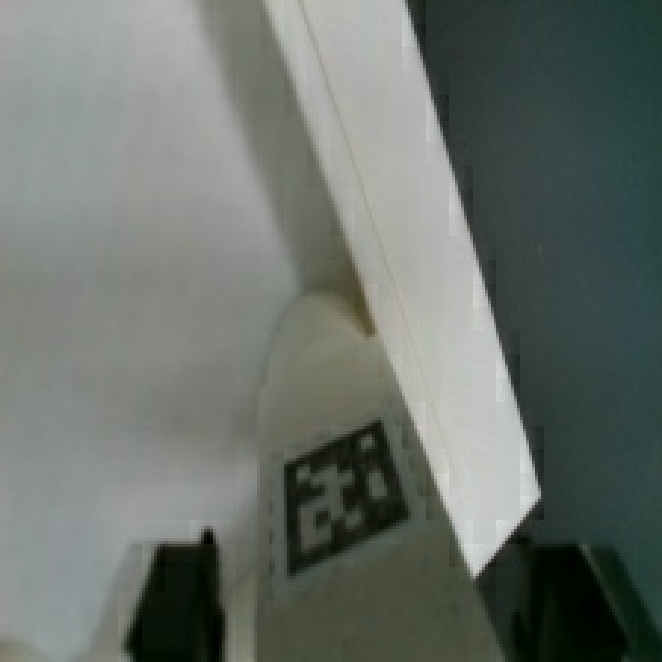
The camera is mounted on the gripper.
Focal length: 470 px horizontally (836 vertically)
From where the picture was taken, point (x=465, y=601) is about 6.7cm away.
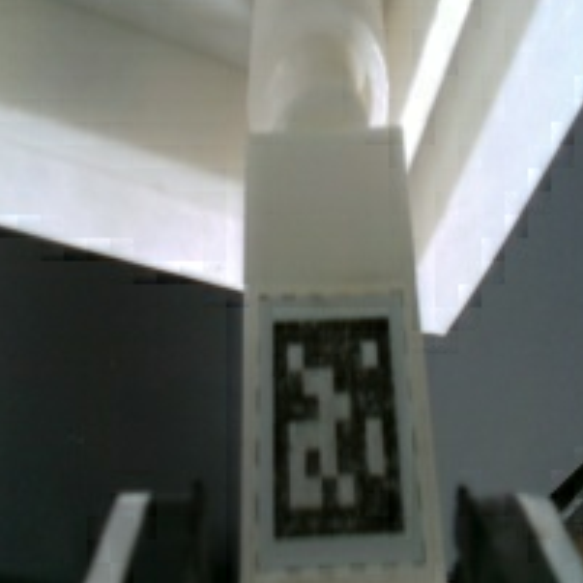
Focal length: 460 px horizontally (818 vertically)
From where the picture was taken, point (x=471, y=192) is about 12.1cm away.
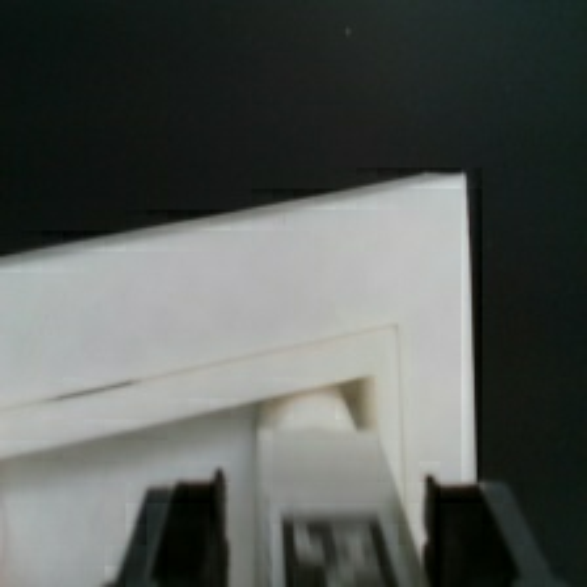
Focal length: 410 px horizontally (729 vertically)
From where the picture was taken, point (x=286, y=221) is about 10.7cm away.
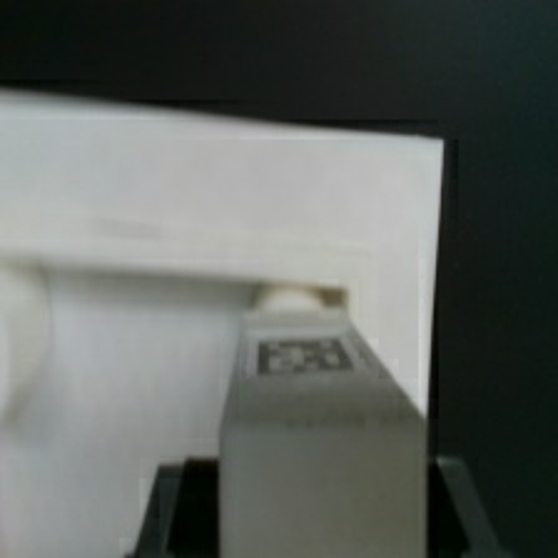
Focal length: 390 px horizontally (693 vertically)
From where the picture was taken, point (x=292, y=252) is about 12.5cm away.
